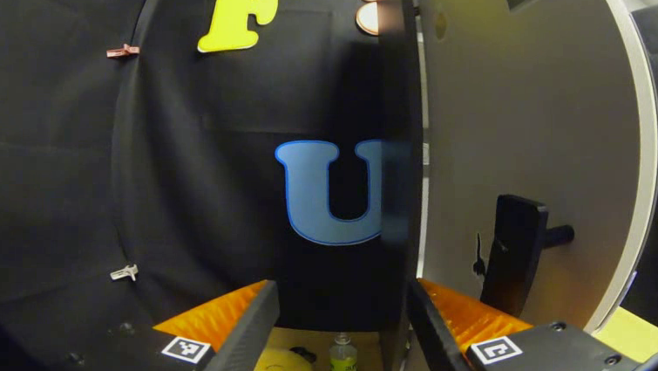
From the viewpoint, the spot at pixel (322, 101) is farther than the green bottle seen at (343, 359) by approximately 164 millimetres.
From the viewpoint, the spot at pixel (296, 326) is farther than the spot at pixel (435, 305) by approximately 606 millimetres.
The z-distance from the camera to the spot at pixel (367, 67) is 622 millimetres.
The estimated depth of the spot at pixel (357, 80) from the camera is 627 millimetres.
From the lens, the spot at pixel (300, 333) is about 711 millimetres away.
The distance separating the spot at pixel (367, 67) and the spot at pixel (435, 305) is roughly 641 millimetres.
